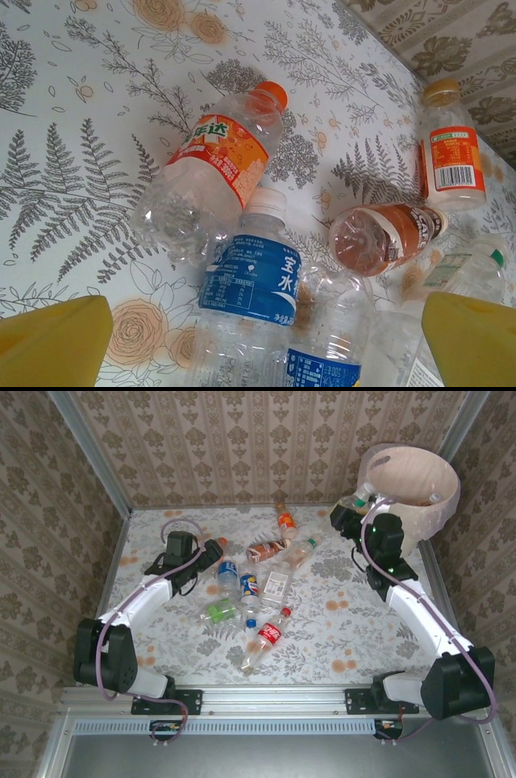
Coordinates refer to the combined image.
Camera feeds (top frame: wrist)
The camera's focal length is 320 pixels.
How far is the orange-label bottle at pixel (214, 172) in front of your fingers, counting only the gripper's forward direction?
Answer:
98 mm ahead.
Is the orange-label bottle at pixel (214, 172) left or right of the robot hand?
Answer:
I'm going with left.
